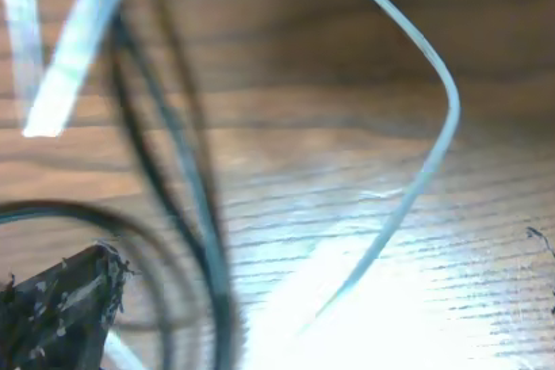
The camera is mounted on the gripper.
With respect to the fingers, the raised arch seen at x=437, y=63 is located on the right.
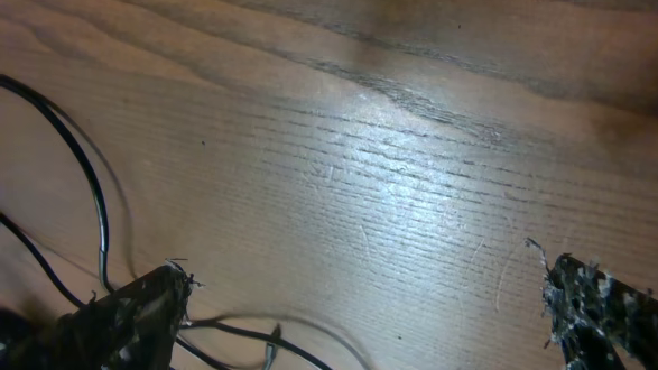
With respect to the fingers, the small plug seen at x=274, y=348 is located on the left.
